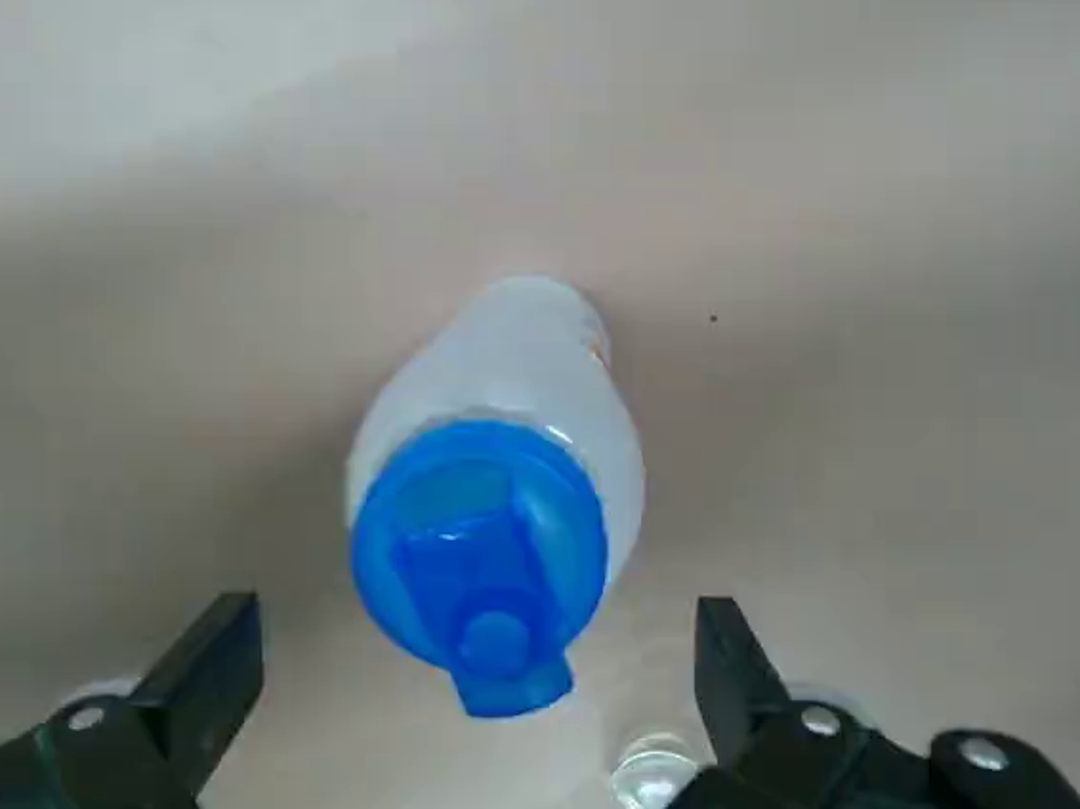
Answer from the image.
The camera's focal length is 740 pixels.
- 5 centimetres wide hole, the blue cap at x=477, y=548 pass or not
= No
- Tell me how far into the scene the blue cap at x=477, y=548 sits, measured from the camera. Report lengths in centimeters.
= 16.8
